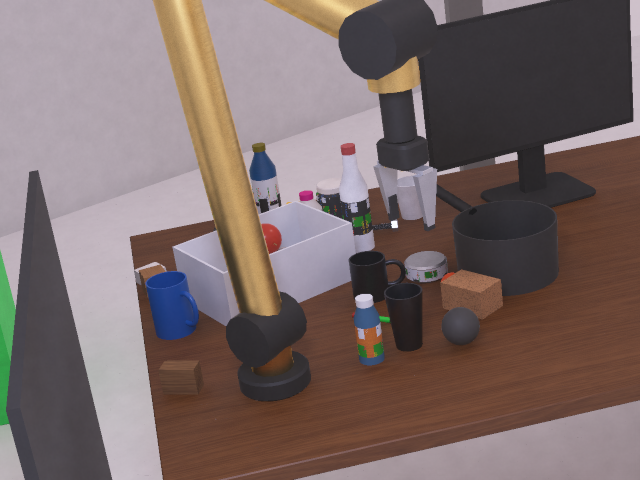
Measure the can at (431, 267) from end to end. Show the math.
True size ≈ 8.2 cm
Endpoints: (405, 267), (447, 267)
Size in pixels = 447 − 405 = 42 px
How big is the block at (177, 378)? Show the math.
True size ≈ 7.2 cm
Endpoints: (160, 378), (202, 378)
Size in pixels = 202 − 160 = 42 px
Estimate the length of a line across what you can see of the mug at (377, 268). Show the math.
True size ≈ 9.8 cm
Endpoints: (375, 251), (381, 300)
Size in pixels = √((381 − 375)² + (300 − 251)²) = 49 px
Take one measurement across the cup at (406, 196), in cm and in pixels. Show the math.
True size ≈ 10.2 cm
Endpoints: (402, 177), (412, 219)
Size in pixels = √((412 − 402)² + (219 − 177)²) = 43 px
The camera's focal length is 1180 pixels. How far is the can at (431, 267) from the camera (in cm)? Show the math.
Distance = focal length × true size ÷ size in pixels = 1180 × 8.2 ÷ 42 = 230.4 cm
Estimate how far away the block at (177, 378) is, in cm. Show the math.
Distance = focal length × true size ÷ size in pixels = 1180 × 7.2 ÷ 42 = 202.3 cm
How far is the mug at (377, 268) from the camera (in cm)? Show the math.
Distance = focal length × true size ÷ size in pixels = 1180 × 9.8 ÷ 49 = 236.0 cm
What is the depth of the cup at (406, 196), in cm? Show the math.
Distance = focal length × true size ÷ size in pixels = 1180 × 10.2 ÷ 43 = 279.9 cm
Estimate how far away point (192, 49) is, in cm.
180.1
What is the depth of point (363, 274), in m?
2.241
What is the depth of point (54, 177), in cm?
552.1
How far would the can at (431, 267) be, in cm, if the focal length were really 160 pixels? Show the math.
Distance = focal length × true size ÷ size in pixels = 160 × 8.2 ÷ 42 = 31.2 cm
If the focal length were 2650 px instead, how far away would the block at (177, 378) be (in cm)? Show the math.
Distance = focal length × true size ÷ size in pixels = 2650 × 7.2 ÷ 42 = 454.3 cm
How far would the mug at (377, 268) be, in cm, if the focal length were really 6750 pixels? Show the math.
Distance = focal length × true size ÷ size in pixels = 6750 × 9.8 ÷ 49 = 1350.0 cm
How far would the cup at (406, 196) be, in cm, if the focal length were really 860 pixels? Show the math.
Distance = focal length × true size ÷ size in pixels = 860 × 10.2 ÷ 43 = 204.0 cm
